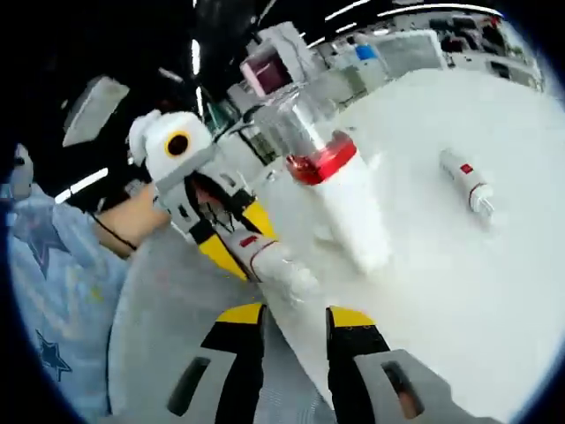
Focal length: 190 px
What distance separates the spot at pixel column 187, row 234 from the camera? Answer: 15.8 cm.
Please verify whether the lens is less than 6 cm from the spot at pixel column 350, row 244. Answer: No.
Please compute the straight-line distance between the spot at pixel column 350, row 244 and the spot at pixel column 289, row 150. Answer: 7.9 cm.
